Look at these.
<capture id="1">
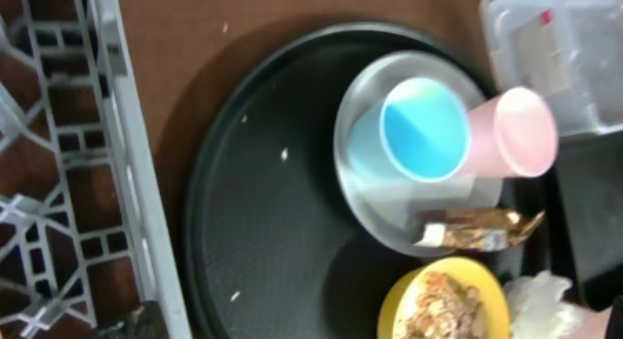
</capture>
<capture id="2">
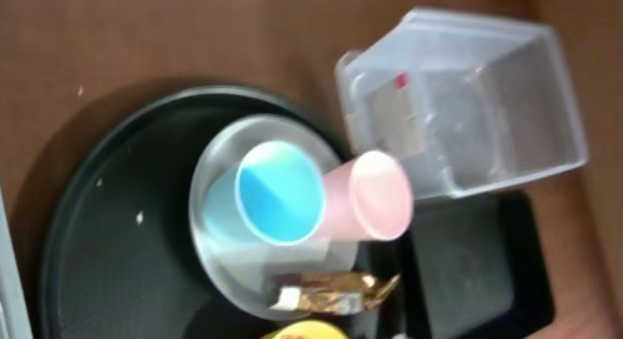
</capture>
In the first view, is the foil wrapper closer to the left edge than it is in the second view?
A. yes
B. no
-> B
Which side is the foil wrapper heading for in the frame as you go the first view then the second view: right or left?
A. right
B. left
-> B
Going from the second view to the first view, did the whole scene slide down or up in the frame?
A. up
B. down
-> A
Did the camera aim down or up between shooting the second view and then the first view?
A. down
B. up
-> A
